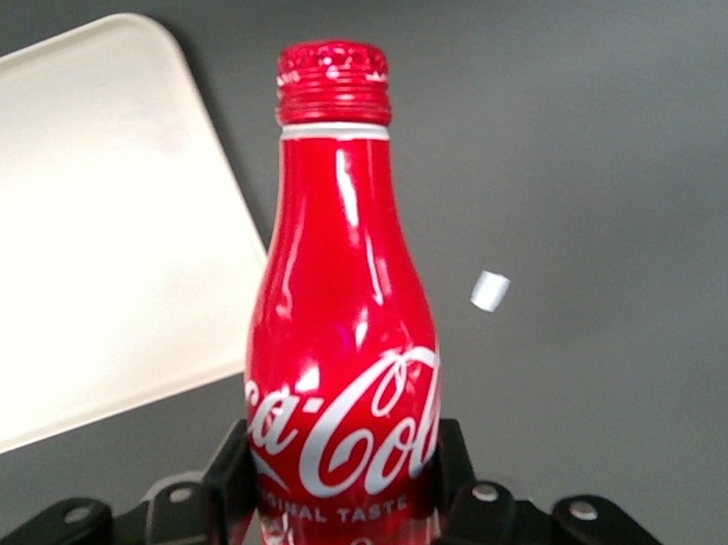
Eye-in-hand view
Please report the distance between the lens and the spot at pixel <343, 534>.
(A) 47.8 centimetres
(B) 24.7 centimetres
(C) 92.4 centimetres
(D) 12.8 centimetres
(D) 12.8 centimetres
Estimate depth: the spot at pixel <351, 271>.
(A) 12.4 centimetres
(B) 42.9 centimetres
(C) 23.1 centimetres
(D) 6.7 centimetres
(A) 12.4 centimetres
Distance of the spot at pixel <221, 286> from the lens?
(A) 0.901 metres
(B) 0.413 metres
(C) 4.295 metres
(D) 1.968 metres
(B) 0.413 metres
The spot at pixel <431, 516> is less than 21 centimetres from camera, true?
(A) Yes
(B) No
(A) Yes
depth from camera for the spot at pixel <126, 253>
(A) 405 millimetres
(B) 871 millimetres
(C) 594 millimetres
(A) 405 millimetres
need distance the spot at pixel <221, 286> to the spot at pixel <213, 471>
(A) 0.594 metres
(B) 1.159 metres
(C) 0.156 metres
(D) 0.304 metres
(D) 0.304 metres
